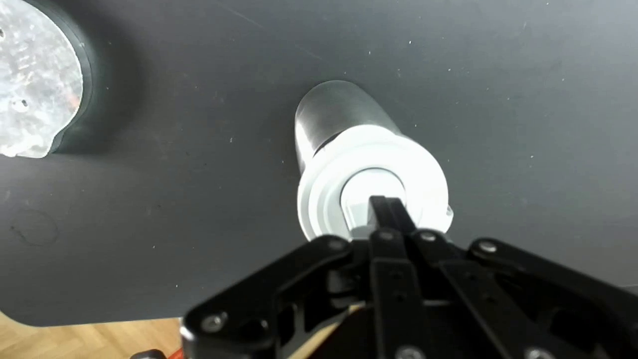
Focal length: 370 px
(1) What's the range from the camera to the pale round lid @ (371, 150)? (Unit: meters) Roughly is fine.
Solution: The camera is 0.20 m from the pale round lid @ (371, 150).
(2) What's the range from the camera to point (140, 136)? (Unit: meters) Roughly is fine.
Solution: The camera is 0.43 m from point (140, 136).
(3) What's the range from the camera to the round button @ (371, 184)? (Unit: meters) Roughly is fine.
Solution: The camera is 0.20 m from the round button @ (371, 184).
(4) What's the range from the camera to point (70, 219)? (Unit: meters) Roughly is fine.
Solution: The camera is 0.46 m from point (70, 219).
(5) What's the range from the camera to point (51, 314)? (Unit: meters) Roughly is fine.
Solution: The camera is 0.51 m from point (51, 314).
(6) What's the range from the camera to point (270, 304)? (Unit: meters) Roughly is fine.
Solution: The camera is 0.09 m from point (270, 304).
